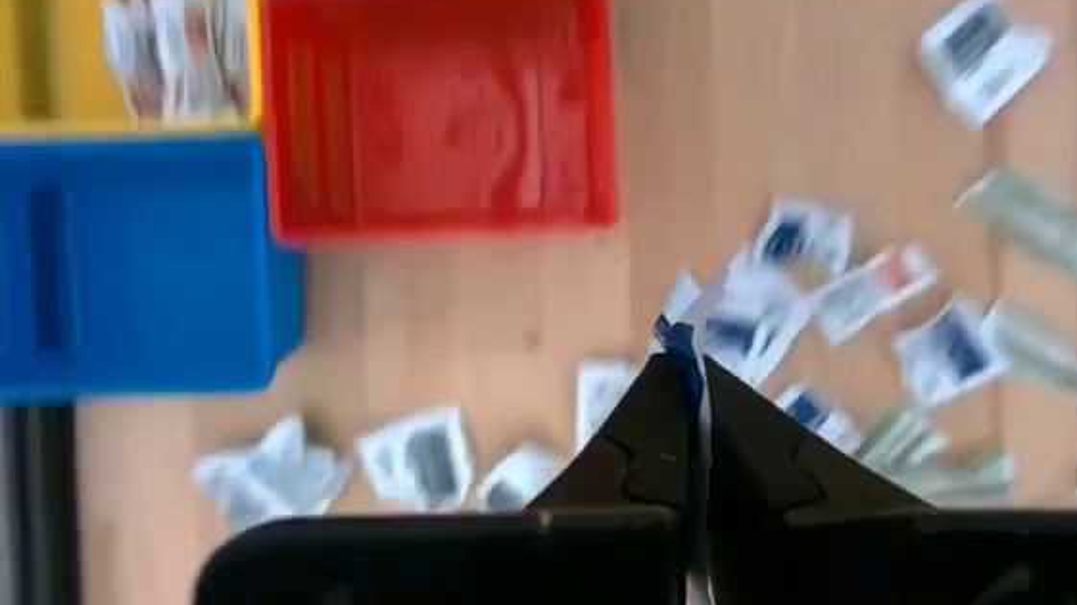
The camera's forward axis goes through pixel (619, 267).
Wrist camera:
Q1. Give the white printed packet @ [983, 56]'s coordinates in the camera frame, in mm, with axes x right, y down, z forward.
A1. [183, -105, 308]

